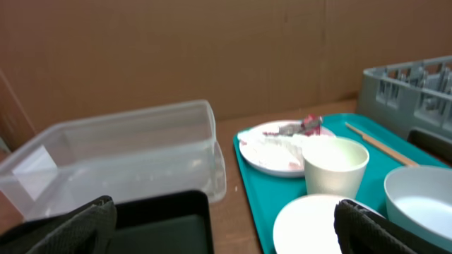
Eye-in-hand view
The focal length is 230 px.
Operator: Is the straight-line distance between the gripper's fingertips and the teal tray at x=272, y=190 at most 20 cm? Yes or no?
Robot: no
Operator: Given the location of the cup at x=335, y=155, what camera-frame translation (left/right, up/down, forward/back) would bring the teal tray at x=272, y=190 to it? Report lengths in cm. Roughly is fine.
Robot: right 7; up 6; back 5
